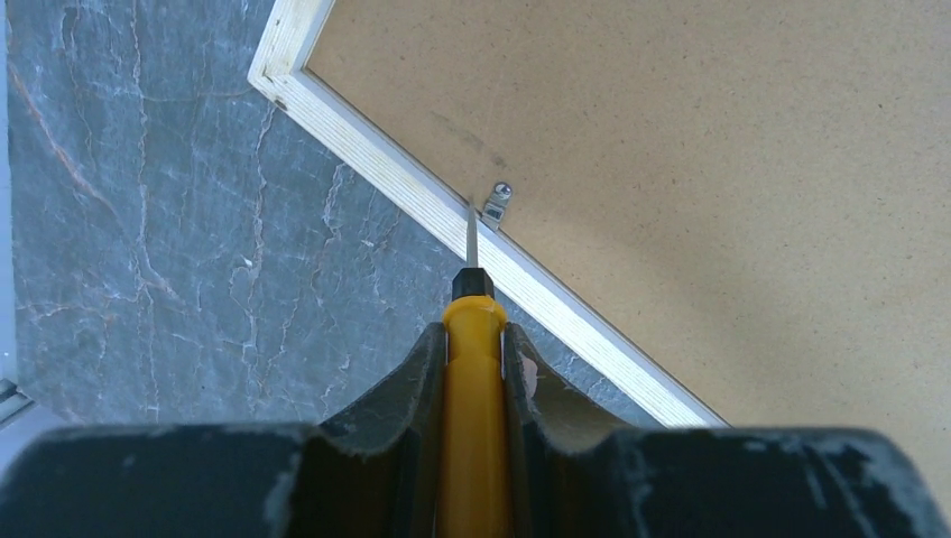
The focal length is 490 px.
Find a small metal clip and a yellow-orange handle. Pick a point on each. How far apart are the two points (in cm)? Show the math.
Small metal clip: pixel (494, 212), depth ≈ 19.3 cm
Yellow-orange handle: pixel (473, 510), depth ≈ 9.2 cm
Gap in the image plane ≈ 6.9 cm
Depth gap = 19.3 - 9.2 = 10.1 cm
Total distance = √(gap in the image plane² + depth gap²) = √(6.9² + 10.1²) = 12.2 cm
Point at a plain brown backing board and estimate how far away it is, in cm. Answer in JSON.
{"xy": [711, 135], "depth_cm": 15.8}
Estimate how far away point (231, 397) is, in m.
0.334
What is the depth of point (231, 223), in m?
0.253
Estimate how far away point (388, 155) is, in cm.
18.3
